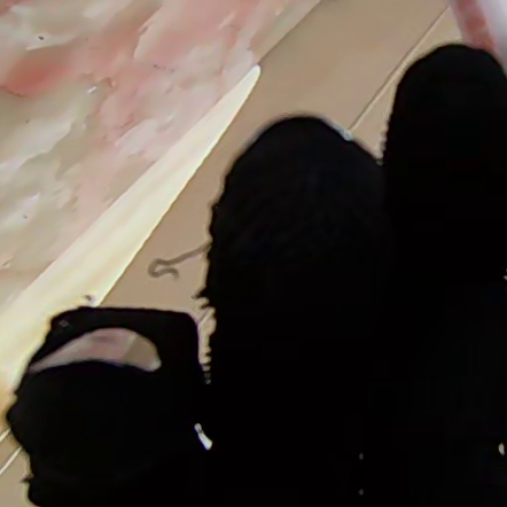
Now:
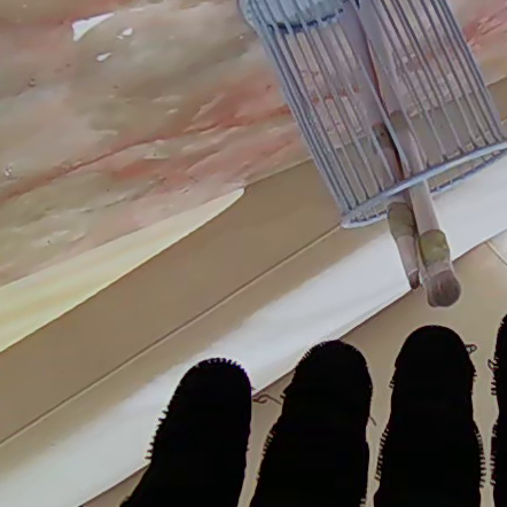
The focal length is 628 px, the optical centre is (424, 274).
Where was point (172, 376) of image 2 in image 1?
hidden
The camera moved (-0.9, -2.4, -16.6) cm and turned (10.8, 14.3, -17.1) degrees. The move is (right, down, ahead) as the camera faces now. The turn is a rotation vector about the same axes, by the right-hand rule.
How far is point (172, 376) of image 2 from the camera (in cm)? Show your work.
Match in image 1: hidden, so can't triangulate
Depth by eye ≈ 49.9 cm
